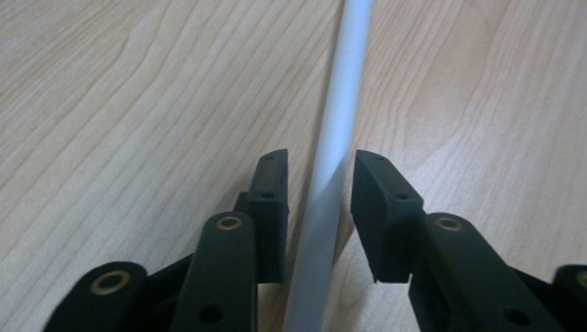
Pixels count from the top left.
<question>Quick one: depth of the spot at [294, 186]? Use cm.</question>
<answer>10.3</answer>
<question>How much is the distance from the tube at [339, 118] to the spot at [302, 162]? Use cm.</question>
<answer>2.2</answer>
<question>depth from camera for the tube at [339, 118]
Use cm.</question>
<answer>10.4</answer>
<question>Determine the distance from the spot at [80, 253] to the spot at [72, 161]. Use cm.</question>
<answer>3.5</answer>
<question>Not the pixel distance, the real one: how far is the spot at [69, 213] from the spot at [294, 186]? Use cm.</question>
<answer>8.1</answer>
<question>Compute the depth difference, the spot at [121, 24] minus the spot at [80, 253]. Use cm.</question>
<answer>2.6</answer>
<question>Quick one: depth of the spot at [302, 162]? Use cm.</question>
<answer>11.3</answer>
